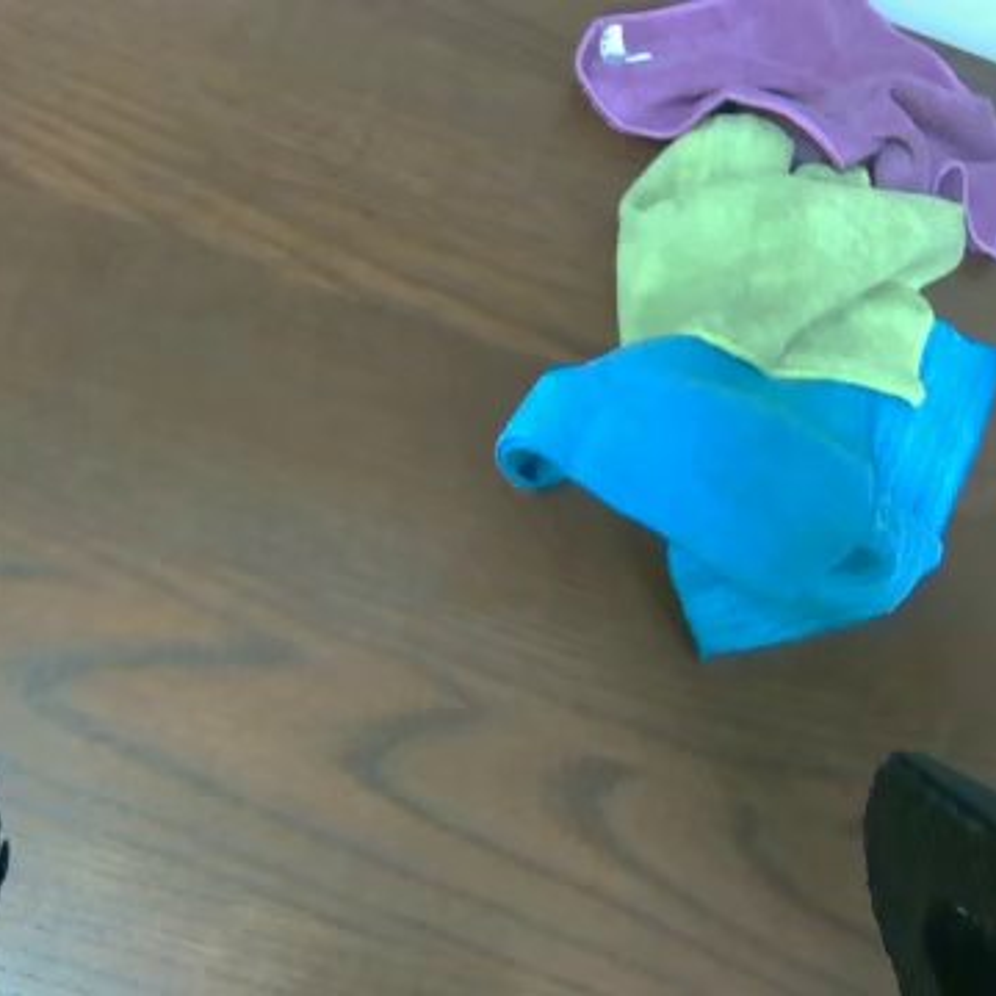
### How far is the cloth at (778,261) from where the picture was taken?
45 cm

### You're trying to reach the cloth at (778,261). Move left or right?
right

